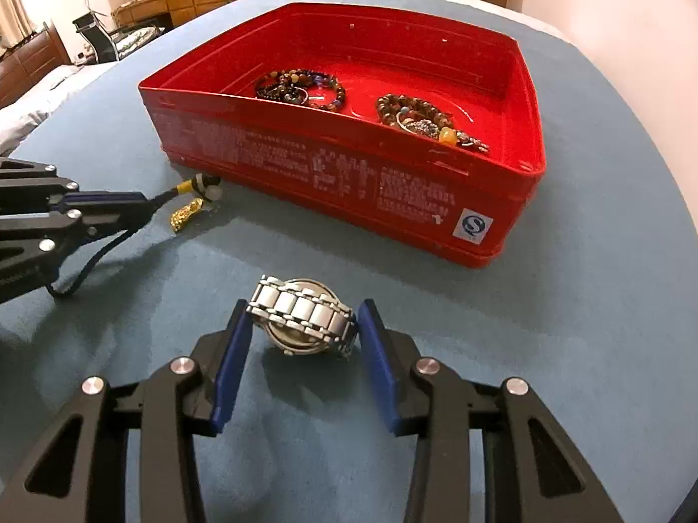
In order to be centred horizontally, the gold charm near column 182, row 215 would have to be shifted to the right.
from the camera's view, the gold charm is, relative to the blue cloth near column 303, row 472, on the left.
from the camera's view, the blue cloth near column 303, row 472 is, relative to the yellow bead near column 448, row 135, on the left.
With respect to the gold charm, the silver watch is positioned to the right in the frame.
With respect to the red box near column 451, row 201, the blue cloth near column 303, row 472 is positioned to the left in the frame.
